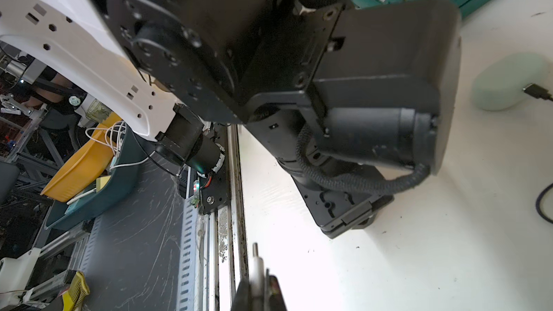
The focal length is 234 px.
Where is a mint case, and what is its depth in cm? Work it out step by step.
Location: (506, 80)
Edge pixels: (498, 60), (520, 103)
Apparent size = √((520 - 498)² + (103 - 60)²) = 48 px
Real size ≈ 5.4 cm
Depth = focal length × real size / apparent size = 234 × 5.4 / 48 = 26.3 cm
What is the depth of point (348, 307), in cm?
24.3
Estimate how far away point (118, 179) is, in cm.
59.0
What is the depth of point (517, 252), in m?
0.19
